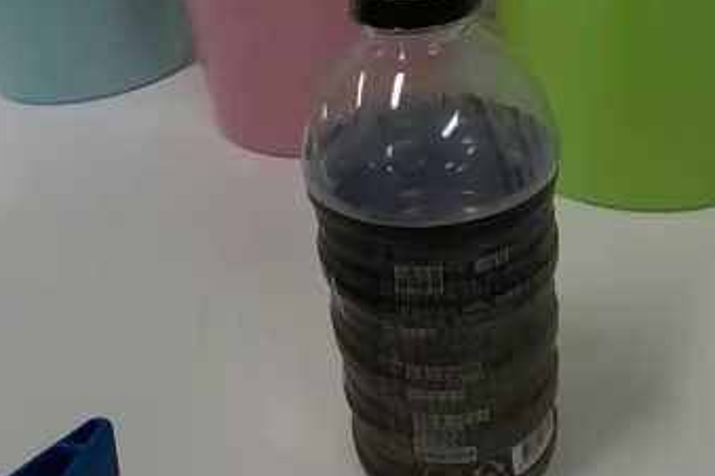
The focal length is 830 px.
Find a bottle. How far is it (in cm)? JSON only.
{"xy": [429, 177], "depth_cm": 19.8}
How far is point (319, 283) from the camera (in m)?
0.373
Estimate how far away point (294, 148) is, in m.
0.466
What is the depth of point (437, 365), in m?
0.224
